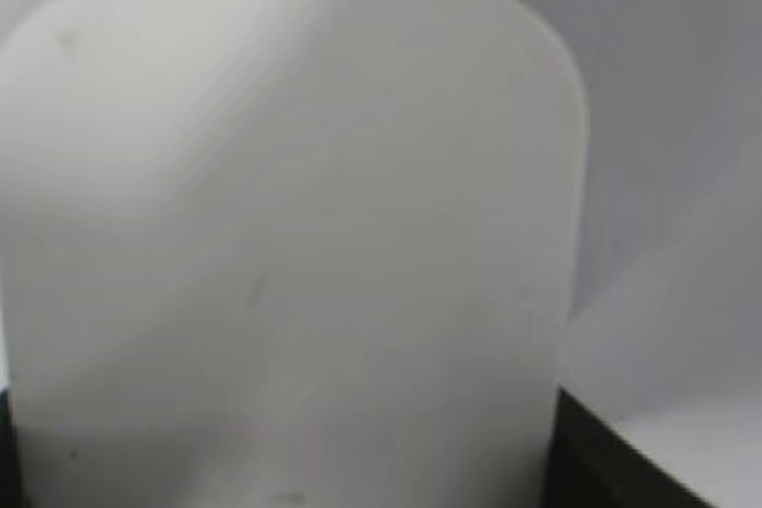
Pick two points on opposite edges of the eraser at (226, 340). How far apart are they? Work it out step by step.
Physical size ≈ 6.1 cm
Opposite edges: (6, 340), (560, 340)
Size in pixels = 560 - 6 = 554 px
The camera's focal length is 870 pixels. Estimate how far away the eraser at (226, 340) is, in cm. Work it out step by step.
Depth = focal length × physical size / size in pixels = 870 × 6.1 / 554 = 9.6 cm
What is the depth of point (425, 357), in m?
0.10
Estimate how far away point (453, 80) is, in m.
0.09
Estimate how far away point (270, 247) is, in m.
0.09
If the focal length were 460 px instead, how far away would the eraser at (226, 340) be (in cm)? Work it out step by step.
Depth = focal length × physical size / size in pixels = 460 × 6.1 / 554 = 5.1 cm
